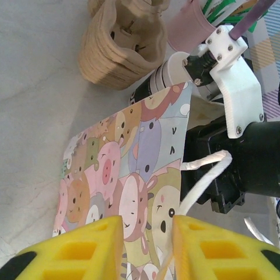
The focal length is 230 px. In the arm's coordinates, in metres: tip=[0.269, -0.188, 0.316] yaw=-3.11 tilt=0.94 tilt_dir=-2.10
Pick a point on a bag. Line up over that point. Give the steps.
Bag: at (132, 146)
Going straight down, the gripper lands at: (25, 215)
Gap right in the image ≈ 0.036 m
Gap up in the image ≈ 0.056 m
Image right, in the arm's axes = (cos(yaw), sin(yaw)) = (cos(-3.11), sin(-3.11)) = (-1.000, -0.032)
Image up, in the arm's axes = (-sin(yaw), cos(yaw)) = (0.032, -1.000)
Move = gap right × image right + gap up × image up = 0.036 × (-1.000, -0.032) + 0.056 × (0.032, -1.000) = (-0.034, -0.057) m
Target = tip + move = (0.269, -0.188) + (-0.034, -0.057) = (0.235, -0.245) m
Distance to move = √((-0.034)² + (-0.057)²) = 0.066 m
Lined up to begin with (within 0.02 m)? 0.066 ≥ 0.02, so no
